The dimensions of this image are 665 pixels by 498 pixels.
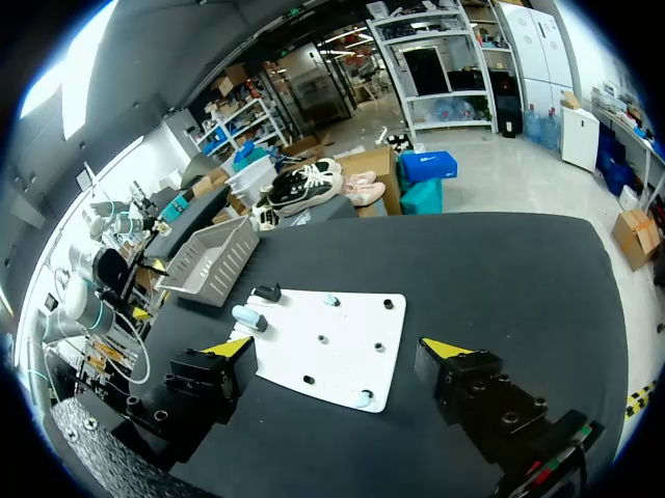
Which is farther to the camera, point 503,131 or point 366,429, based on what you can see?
point 503,131

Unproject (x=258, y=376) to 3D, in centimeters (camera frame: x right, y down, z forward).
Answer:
(-12.4, 18.2, 29.5)

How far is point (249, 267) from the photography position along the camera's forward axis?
50.6 cm

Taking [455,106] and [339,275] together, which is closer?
[339,275]

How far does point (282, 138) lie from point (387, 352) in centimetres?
372.2

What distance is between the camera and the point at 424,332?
0.814ft

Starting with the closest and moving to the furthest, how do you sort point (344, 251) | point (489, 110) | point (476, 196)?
point (344, 251), point (476, 196), point (489, 110)

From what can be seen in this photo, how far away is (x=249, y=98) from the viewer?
8.374 feet

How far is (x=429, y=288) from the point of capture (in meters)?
0.285

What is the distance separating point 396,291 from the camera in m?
0.306

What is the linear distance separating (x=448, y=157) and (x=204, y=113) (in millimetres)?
5089

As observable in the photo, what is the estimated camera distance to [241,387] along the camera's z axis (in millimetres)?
77

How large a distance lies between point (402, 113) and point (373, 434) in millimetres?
3703

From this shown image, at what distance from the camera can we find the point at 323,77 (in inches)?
131.43

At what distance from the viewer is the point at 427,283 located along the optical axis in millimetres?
292

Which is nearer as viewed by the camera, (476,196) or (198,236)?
(198,236)

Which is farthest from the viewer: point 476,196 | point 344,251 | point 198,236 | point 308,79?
point 308,79

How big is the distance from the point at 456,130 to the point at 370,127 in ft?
5.105

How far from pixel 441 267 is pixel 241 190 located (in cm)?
176.1

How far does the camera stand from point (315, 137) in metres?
2.518

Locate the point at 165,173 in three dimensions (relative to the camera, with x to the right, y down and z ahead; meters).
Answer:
(-3.752, -1.906, 3.434)

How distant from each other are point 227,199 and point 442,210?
4.979 ft

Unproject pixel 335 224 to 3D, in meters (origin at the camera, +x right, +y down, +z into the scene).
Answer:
(-0.004, -0.079, 0.476)
